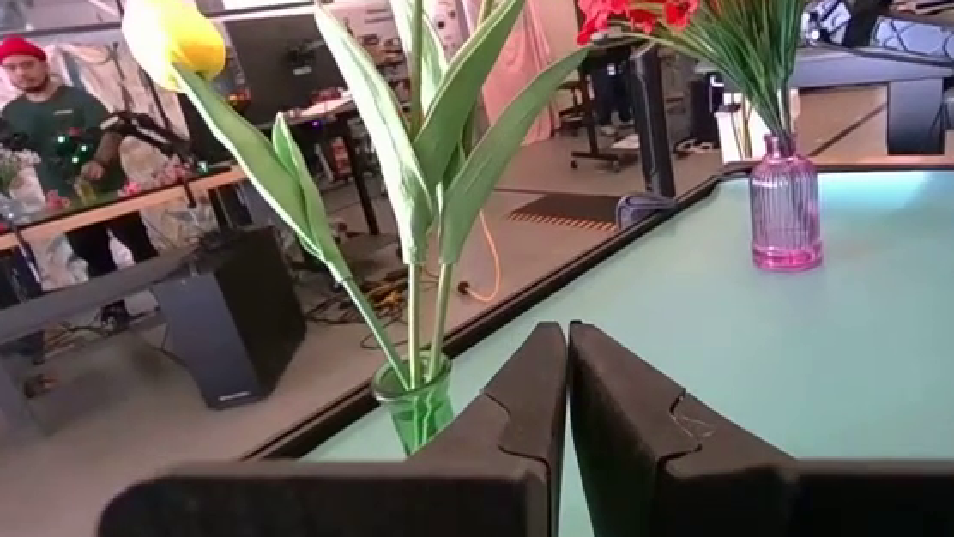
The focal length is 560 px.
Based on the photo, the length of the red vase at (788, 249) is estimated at 12.4 cm.
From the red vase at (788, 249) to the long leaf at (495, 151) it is 40.3 cm.
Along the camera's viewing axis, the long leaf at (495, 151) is 22.4 cm out.
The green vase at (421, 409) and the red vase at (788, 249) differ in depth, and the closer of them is the green vase.
